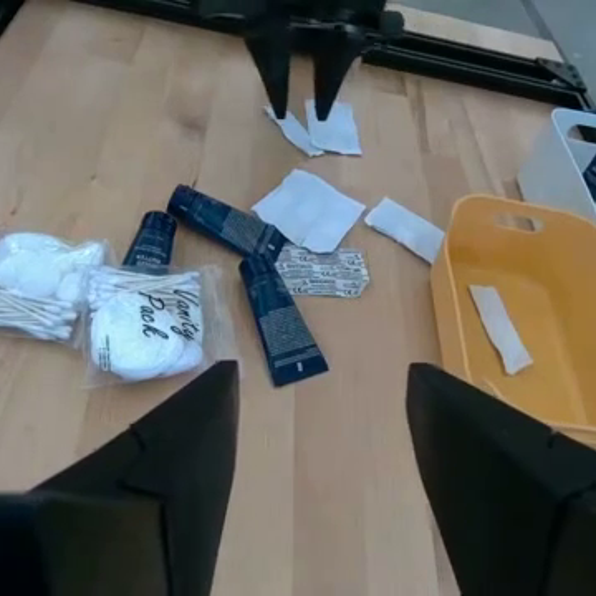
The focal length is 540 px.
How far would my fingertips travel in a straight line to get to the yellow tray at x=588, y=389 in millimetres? ~406 mm
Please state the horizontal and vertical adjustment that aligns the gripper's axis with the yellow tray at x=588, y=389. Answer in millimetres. right by 239 mm and down by 169 mm
